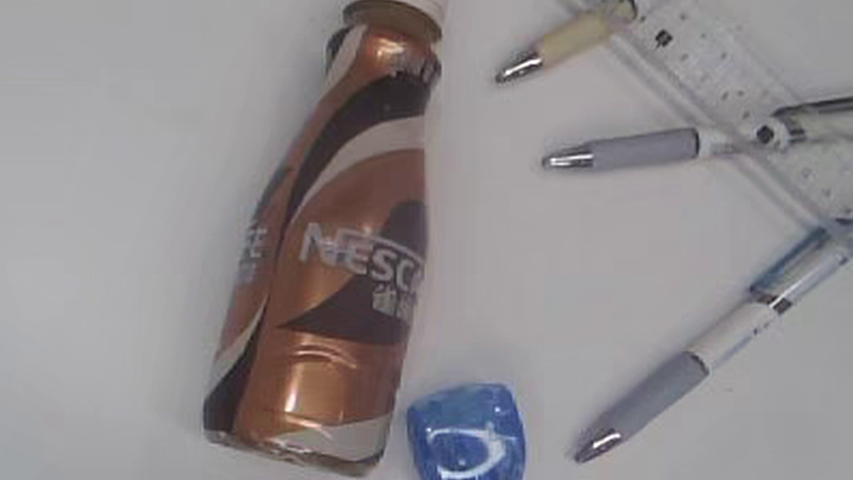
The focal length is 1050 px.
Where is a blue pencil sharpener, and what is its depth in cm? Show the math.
Pixel: (468, 448)
Edge pixels: (412, 458), (525, 436)
Size in the image = √((525 - 412)² + (458 - 436)²) = 115 px
Physical size ≈ 3.8 cm
Distance from the camera = focal length × physical size / size in the image = 1050 × 3.8 / 115 = 34.7 cm
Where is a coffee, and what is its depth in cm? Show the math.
Pixel: (328, 273)
Edge pixels: (264, 188), (427, 226)
Size in the image = √((427 - 264)² + (226 - 188)²) = 167 px
Physical size ≈ 5.2 cm
Distance from the camera = focal length × physical size / size in the image = 1050 × 5.2 / 167 = 32.7 cm
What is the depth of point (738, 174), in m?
0.39
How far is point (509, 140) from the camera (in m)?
0.38
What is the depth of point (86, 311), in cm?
35.3
